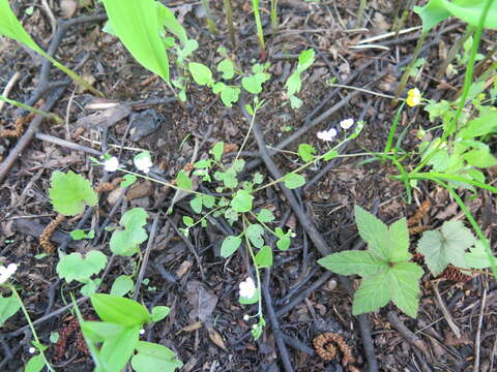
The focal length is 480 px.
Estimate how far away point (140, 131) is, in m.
0.438
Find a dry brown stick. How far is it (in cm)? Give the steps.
Pixel: (408, 334)
Edge pixels: (388, 312), (431, 359)
Apparent size = sqrt((431 - 388)**2 + (359 - 312)**2) = 64 px
Real size ~ 4.8 cm
Depth = focal length * real size / apparent size = 480 * 4.8 / 64 = 36.0 cm
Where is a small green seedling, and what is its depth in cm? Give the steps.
Pixel: (380, 266)
Edge pixels: (355, 206), (411, 316)
Apparent size = sqrt((411 - 355)**2 + (316 - 206)**2) = 123 px
Real size ~ 9.1 cm
Depth = focal length * real size / apparent size = 480 * 9.1 / 123 = 35.5 cm
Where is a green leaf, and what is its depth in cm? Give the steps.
Pixel: (353, 262)
Edge pixels: (318, 260), (387, 265)
Apparent size = sqrt((387 - 318)**2 + (265 - 260)**2) = 69 px
Real size ~ 5.1 cm
Depth = focal length * real size / apparent size = 480 * 5.1 / 69 = 35.5 cm
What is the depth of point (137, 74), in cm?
46.1
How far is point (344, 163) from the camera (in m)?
0.421
